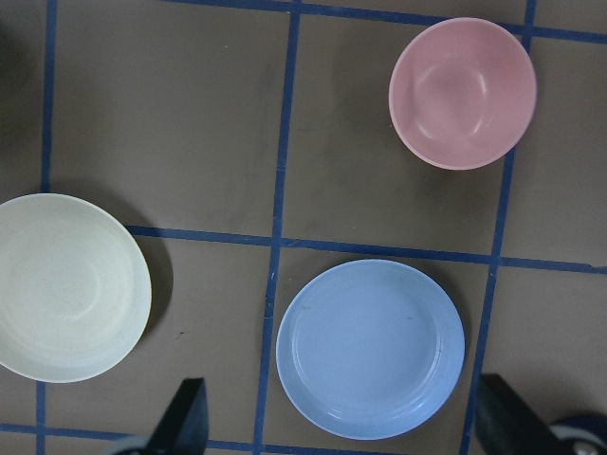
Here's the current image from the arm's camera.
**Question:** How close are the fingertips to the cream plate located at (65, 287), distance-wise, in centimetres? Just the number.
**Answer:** 40.7

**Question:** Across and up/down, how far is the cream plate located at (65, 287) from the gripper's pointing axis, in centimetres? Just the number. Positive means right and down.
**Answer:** [-26.9, 3.6]

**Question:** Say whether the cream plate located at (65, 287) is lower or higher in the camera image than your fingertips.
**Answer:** higher

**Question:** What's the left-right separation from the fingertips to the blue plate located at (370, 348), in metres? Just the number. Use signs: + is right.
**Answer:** 0.057

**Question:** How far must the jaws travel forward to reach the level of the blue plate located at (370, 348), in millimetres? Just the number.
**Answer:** 316

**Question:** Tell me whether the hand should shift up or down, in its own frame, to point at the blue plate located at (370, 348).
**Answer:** down

